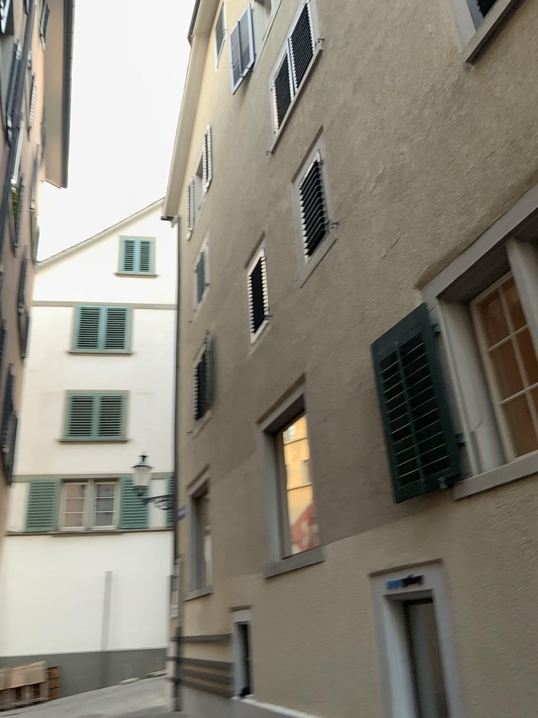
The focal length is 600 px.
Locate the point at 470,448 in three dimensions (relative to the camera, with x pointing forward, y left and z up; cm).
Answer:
(414, -138, -63)

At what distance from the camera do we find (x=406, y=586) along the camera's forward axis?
4.57m

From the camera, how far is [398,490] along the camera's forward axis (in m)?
4.67

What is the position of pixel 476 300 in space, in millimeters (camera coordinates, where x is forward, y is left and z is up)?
(4715, -1616, 446)

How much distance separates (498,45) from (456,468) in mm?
2910

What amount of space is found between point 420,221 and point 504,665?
3130 millimetres

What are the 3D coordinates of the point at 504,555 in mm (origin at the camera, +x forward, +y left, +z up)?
(3615, -1407, -1190)

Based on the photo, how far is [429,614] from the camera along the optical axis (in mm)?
4305

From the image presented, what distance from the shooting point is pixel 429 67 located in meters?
4.67

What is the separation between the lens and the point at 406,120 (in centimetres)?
491

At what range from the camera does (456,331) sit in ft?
14.8

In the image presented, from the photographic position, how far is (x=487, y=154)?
13.5 ft

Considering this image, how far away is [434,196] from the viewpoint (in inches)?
182

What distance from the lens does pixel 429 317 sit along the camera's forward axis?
15.0 ft
